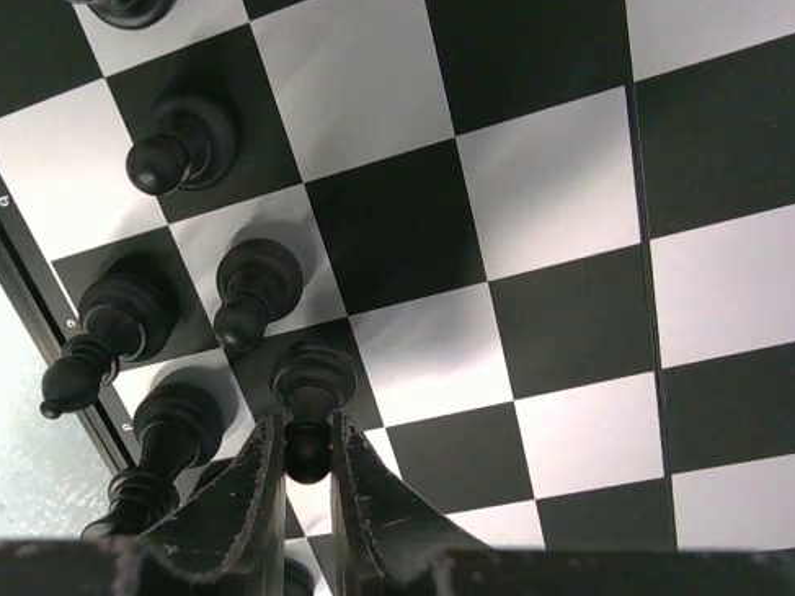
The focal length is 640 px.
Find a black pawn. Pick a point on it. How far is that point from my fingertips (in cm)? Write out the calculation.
Where the fingertips would meet: pixel (308, 425), depth ≈ 14.9 cm
Black pawn: pixel (258, 275), depth ≈ 14.9 cm
Ahead = object depth − fingertip depth = 14.9 − 14.9 = 0.0 cm
Right of the fingertips ≈ -1.2 cm
Down from the fingertips ≈ -3.5 cm
Total distance = √(ahead² + right² + down²) = √(0.0² + (-1.2)² + (-3.5)²) = 3.7 cm
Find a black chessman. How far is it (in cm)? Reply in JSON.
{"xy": [131, 307], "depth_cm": 15.6}
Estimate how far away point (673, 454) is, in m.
0.172
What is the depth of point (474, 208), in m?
0.146
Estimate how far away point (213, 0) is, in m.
0.131
